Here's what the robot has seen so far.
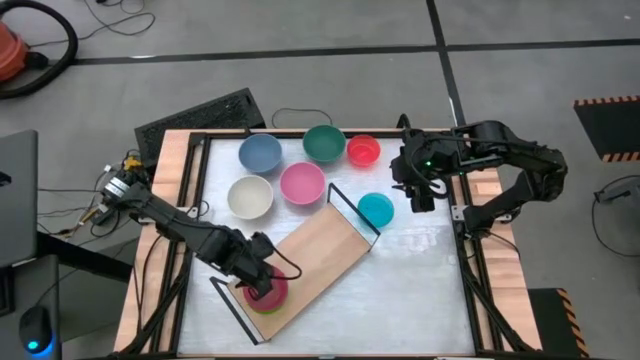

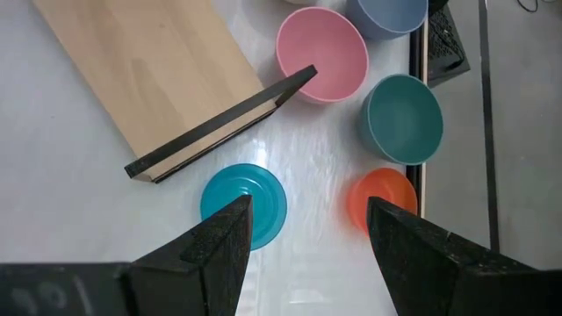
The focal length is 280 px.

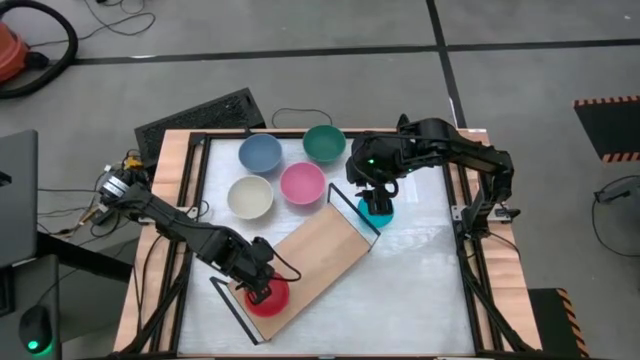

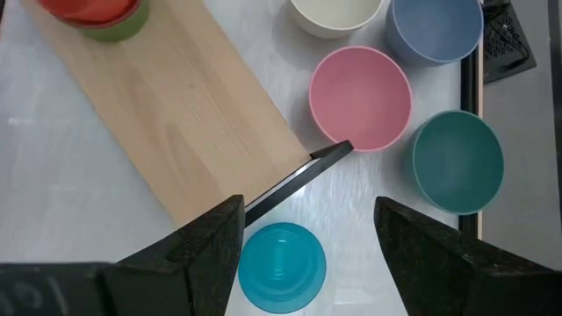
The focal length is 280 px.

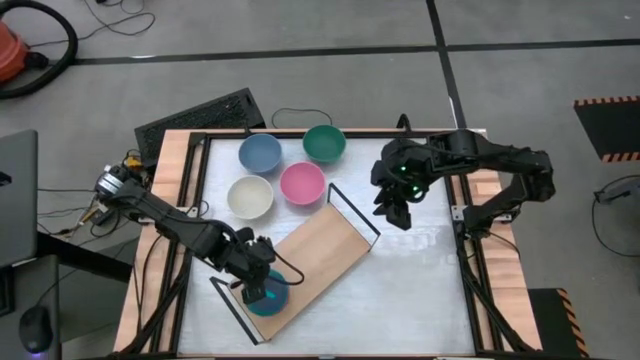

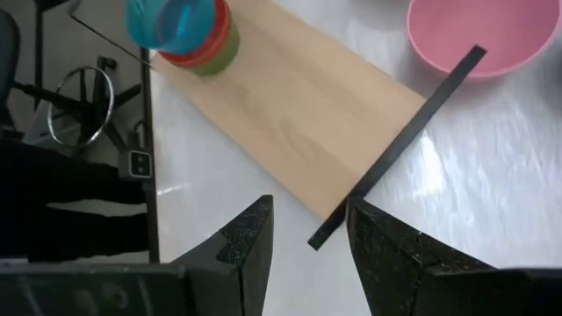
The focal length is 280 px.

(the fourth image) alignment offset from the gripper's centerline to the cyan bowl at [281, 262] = Left 1.4 centimetres, down 24.1 centimetres
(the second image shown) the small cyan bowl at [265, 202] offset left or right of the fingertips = Left 3.9 centimetres
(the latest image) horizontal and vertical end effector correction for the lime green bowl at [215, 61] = Left 10.9 centimetres, up 4.6 centimetres
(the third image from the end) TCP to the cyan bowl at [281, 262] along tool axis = 24.9 centimetres
